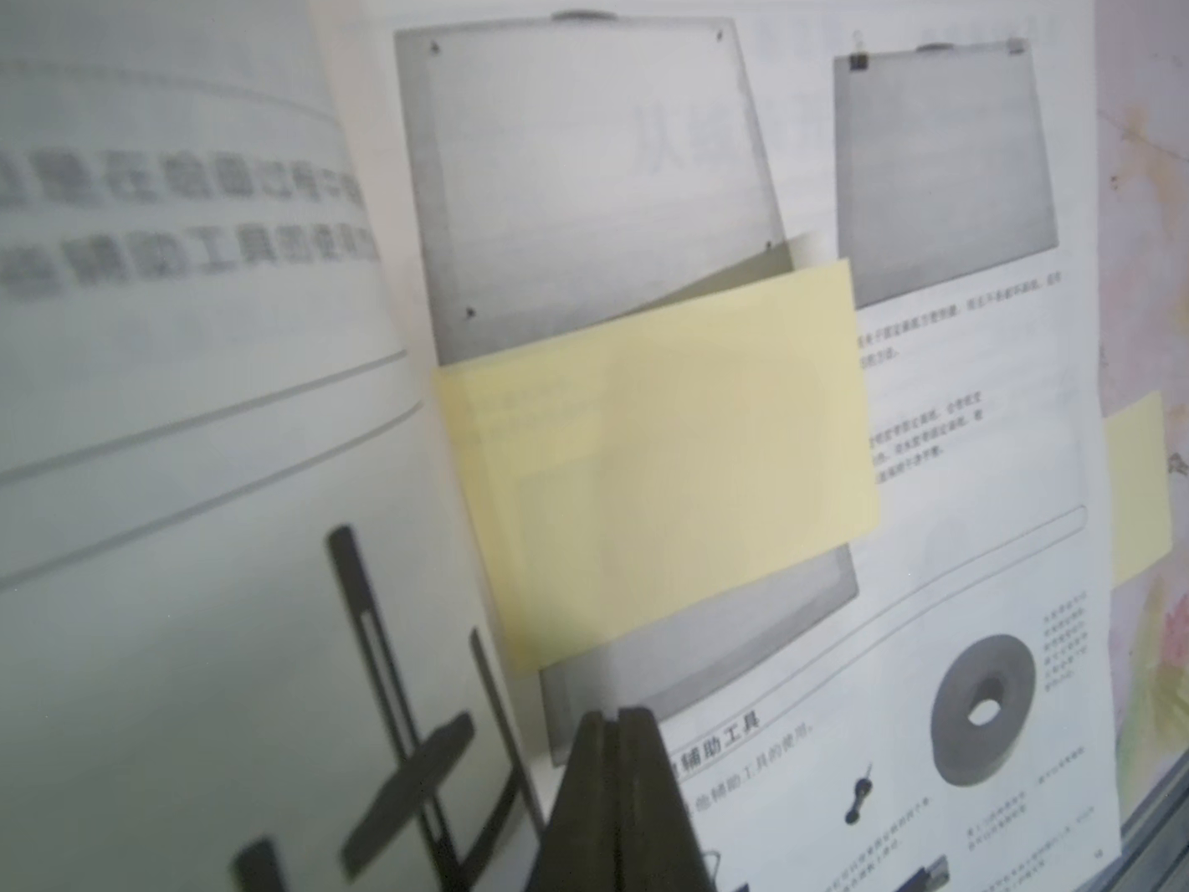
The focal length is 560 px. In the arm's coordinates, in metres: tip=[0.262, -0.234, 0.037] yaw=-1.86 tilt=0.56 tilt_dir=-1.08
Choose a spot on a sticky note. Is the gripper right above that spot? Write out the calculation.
Sticky note: at (658, 456)
Where the gripper would land: (582, 690)
Error right in the image: about 0.014 m
Error up in the image: about 0.044 m
Image right, in the arm's axes = (cos(yaw), sin(yaw)) = (cos(-1.86), sin(-1.86)) = (-0.285, -0.958)
Image up, in the arm's axes = (-sin(yaw), cos(yaw)) = (0.958, -0.285)
Move = error right * image right + error up * image up = 0.014 * (-0.285, -0.958) + 0.044 * (0.958, -0.285) = (0.038, -0.026) m
New position = tip + move = (0.262, -0.234) + (0.038, -0.026) = (0.300, -0.260) m
Length of the move = sqrt(0.038^2 + (-0.026)^2) = 0.046 m
Lined up (within 0.02 m)? 0.046 >= 0.02, so no
